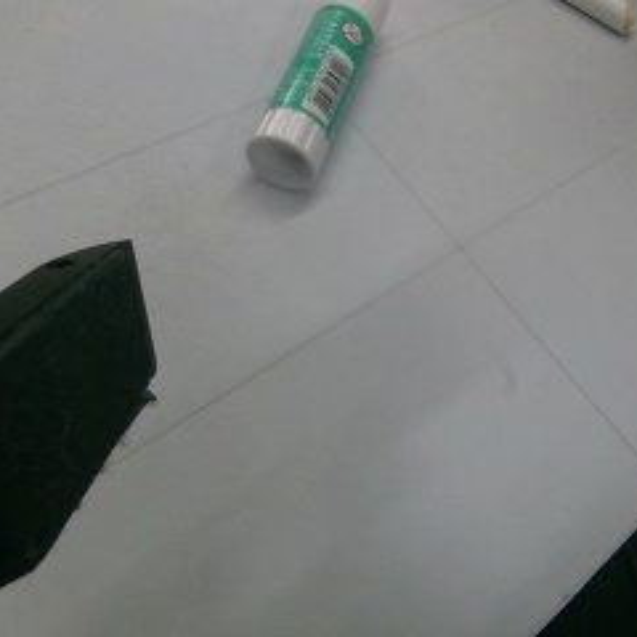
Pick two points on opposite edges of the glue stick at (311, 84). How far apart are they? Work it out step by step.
True span ≈ 2.2 cm
Edges: (285, 73), (346, 99)
Apparent span = sqrt((346 - 285)^2 + (99 - 73)^2) = 66 px
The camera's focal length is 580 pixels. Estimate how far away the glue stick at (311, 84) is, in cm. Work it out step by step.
Distance = focal length * true span / apparent span = 580 * 2.2 / 66 = 19.3 cm
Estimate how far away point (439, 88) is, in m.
0.24
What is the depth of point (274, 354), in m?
0.18
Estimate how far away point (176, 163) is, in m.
0.20
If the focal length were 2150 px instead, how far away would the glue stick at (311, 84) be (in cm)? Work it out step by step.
Distance = focal length * true span / apparent span = 2150 * 2.2 / 66 = 71.7 cm
